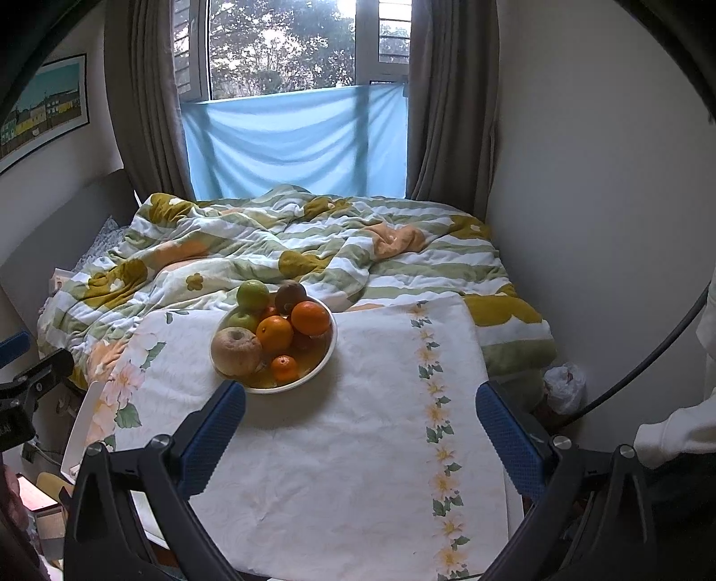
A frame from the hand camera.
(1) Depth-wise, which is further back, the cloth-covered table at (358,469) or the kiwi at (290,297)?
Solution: the kiwi
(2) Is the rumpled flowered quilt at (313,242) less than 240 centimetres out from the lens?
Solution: yes
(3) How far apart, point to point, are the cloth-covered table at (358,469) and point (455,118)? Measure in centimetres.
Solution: 143.8 centimetres
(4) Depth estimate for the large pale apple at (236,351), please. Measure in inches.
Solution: 12.7 inches
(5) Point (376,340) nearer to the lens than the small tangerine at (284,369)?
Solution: no
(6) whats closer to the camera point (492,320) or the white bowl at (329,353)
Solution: the white bowl at (329,353)
